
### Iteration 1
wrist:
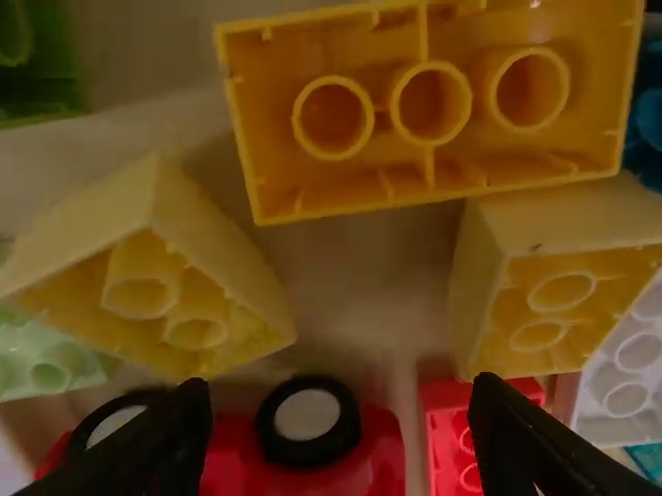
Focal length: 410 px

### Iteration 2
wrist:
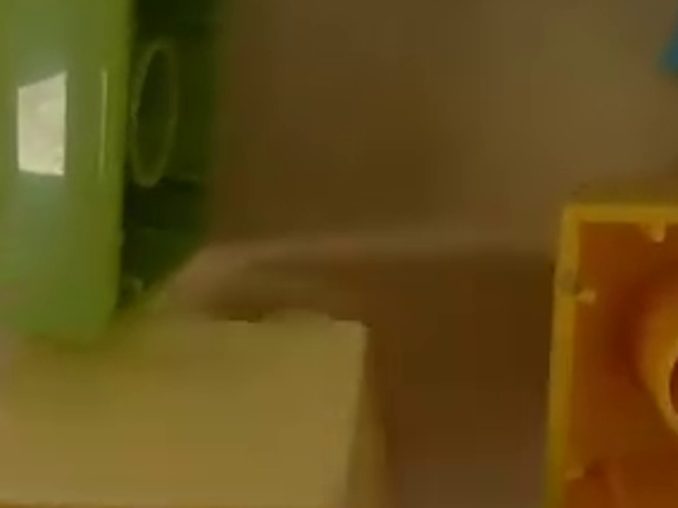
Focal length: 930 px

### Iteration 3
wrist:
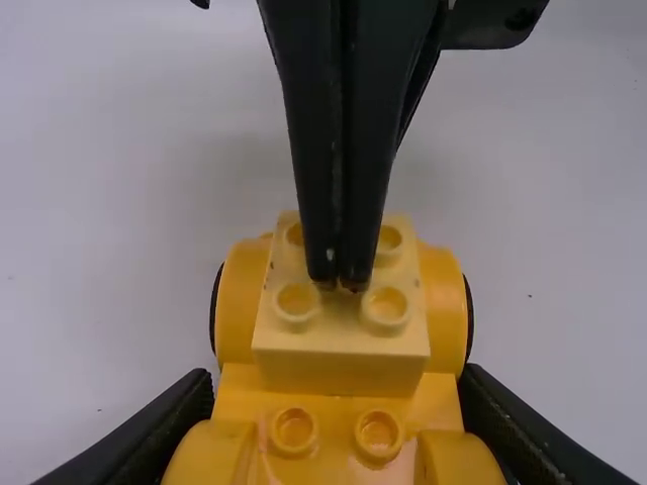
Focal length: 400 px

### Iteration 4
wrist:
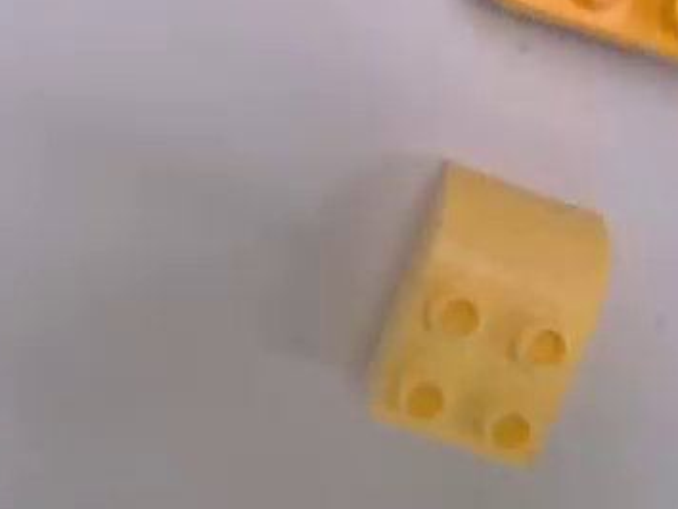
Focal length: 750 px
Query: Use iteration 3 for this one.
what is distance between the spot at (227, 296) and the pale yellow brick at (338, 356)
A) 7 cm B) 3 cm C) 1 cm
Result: B)
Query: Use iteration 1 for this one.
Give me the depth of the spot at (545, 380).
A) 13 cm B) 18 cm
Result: A)
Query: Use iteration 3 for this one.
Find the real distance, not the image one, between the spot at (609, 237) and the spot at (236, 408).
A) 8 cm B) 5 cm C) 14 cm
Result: C)
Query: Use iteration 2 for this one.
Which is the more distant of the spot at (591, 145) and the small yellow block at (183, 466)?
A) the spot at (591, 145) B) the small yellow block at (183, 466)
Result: A)
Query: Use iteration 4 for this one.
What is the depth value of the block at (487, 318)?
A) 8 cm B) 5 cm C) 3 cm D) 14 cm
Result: D)
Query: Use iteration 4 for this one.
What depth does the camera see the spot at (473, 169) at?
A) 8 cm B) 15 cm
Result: B)
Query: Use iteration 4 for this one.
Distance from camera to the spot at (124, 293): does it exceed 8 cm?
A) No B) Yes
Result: B)
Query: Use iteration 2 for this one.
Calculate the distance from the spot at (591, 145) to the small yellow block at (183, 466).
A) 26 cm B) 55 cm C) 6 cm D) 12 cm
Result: C)
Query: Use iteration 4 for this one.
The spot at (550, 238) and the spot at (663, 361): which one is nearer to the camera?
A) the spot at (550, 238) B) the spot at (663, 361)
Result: A)
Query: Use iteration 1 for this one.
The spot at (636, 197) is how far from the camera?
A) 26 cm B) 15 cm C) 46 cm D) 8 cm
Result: D)
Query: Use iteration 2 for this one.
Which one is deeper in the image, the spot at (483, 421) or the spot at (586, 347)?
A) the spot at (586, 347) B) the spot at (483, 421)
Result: B)
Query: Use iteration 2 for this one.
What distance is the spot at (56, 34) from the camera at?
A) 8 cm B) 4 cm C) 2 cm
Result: A)
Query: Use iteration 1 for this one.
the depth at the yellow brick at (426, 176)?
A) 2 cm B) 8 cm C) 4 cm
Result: B)
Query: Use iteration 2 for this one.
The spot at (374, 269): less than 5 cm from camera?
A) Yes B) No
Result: B)
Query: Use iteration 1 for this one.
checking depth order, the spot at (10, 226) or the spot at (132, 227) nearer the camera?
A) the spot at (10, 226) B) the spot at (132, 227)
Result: B)
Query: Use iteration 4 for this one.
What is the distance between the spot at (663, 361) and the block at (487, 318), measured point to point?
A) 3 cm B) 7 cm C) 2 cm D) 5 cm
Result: D)
